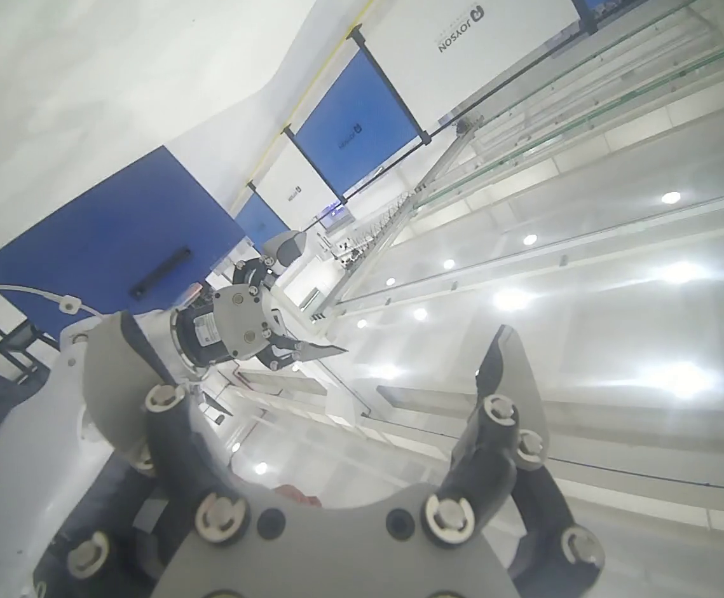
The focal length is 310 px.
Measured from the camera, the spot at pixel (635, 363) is 4436 mm away.
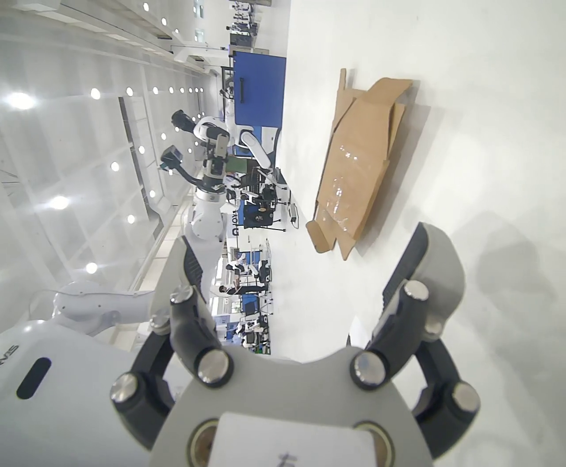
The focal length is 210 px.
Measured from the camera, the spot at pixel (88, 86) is 4097 mm away.
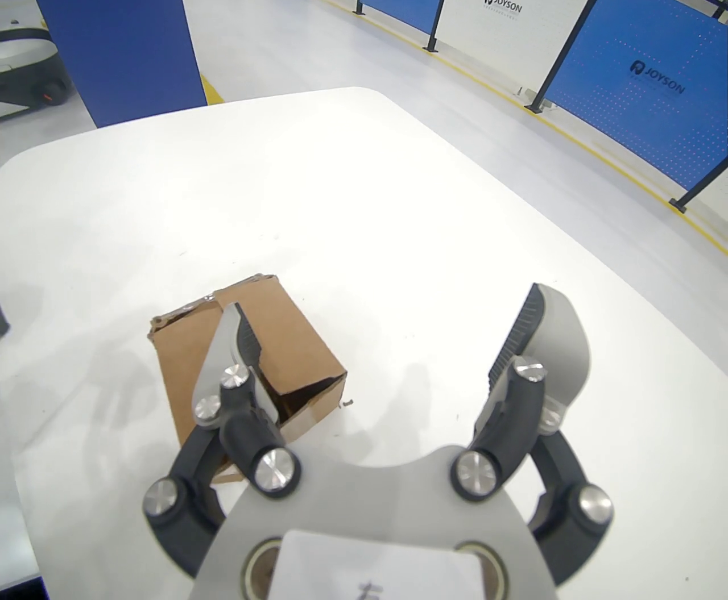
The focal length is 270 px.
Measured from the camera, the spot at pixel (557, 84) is 2330 mm away.
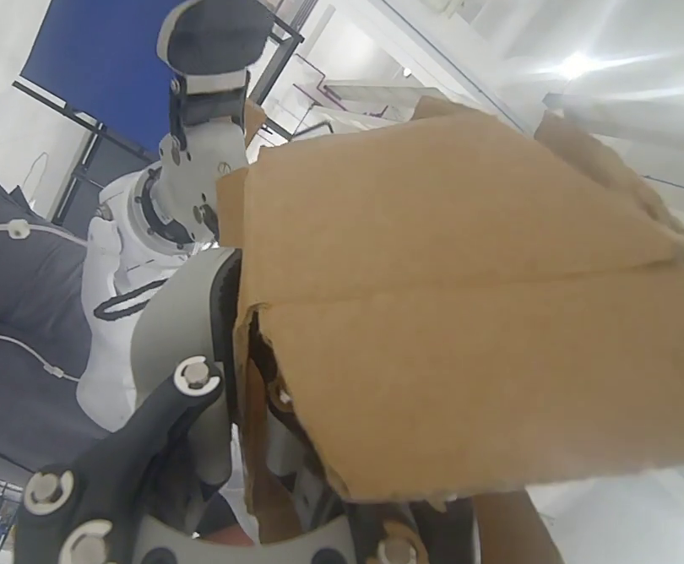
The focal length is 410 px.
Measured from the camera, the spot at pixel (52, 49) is 501 mm away.
